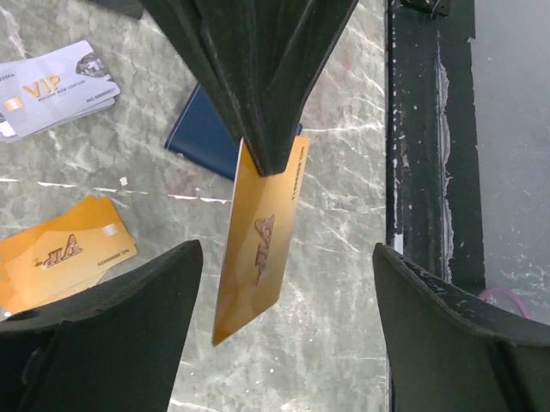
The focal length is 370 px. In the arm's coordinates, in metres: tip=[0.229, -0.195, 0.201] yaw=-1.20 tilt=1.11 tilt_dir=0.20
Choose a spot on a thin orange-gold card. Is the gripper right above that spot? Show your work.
Thin orange-gold card: at (265, 196)
Going straight down, the gripper lands at: (274, 254)
Offset right in the picture ≈ -0.009 m
Offset up in the picture ≈ 0.022 m
Picture right, in the arm's axes = (cos(yaw), sin(yaw)) = (cos(-1.20), sin(-1.20)) = (0.362, -0.932)
Picture up, in the arm's axes = (-sin(yaw), cos(yaw)) = (0.932, 0.362)
Move = offset right * picture right + offset up * picture up = -0.009 * (0.362, -0.932) + 0.022 * (0.932, 0.362) = (0.017, 0.016) m
Target = tip + move = (0.229, -0.195) + (0.017, 0.016) = (0.246, -0.179) m
Length of the move = sqrt(0.017^2 + 0.016^2) = 0.023 m
Lined up (within 0.02 m)? 0.023 >= 0.02, so no
